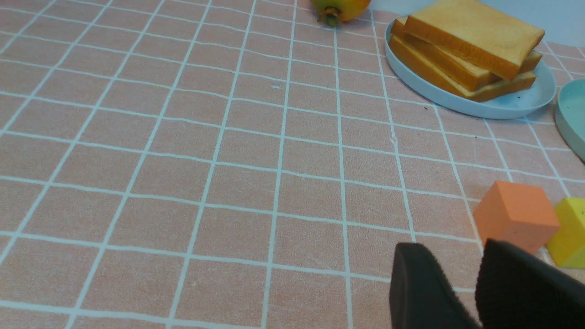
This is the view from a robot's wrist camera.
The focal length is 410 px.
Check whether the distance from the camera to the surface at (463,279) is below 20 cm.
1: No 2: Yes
1
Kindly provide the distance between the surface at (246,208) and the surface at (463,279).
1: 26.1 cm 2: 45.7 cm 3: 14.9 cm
3
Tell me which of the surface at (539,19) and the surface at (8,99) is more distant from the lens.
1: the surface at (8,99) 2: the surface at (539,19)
2
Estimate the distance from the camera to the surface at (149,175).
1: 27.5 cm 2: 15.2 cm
1
